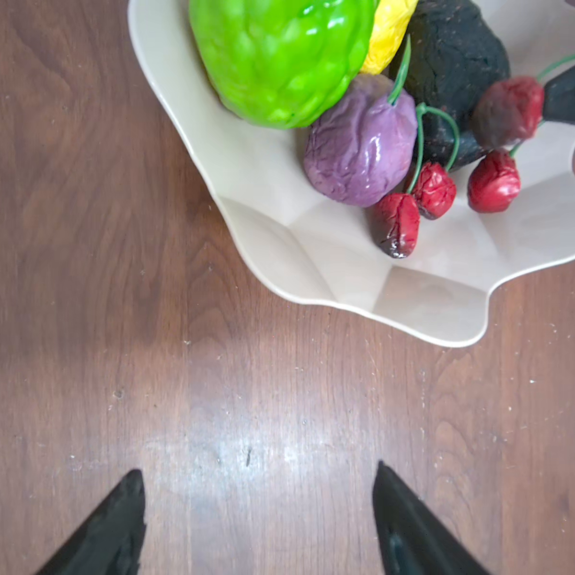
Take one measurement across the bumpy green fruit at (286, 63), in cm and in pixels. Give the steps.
Actual span ≈ 6.3 cm
Opposite edges: (204, 63), (362, 63)
Apparent span = 362 − 204 = 158 px
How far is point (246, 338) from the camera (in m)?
0.191
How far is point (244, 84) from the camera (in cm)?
12.8
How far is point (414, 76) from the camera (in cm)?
17.1
